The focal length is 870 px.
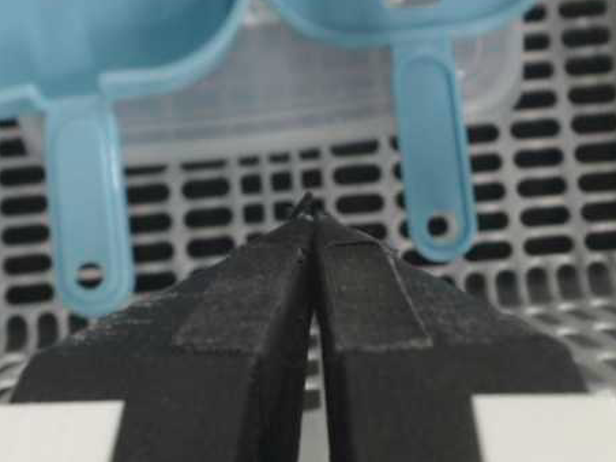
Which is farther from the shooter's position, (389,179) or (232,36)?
(389,179)

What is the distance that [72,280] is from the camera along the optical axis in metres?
0.307

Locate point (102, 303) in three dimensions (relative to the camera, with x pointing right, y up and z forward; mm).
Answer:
(-72, -25, 309)

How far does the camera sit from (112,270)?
0.308 m

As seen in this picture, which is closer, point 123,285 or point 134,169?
point 123,285

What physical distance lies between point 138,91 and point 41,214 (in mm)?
124

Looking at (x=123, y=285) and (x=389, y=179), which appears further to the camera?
(x=389, y=179)

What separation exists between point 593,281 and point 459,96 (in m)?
0.136

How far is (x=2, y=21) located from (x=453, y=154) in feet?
0.606

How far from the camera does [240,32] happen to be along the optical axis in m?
0.350

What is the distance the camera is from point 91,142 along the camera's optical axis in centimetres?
31.0

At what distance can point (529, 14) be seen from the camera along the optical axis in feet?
1.359

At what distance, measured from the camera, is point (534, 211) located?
0.413 m

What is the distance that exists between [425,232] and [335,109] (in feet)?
0.204

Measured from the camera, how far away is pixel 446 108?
1.082 feet

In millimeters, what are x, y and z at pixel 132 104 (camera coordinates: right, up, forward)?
(-72, 52, 356)

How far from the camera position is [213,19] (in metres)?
0.336

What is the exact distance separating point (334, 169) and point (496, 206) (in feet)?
0.261

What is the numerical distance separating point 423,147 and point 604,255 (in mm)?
132

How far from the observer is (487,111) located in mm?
338

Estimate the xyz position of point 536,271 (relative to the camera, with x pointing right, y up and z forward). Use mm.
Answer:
(111, -20, 419)
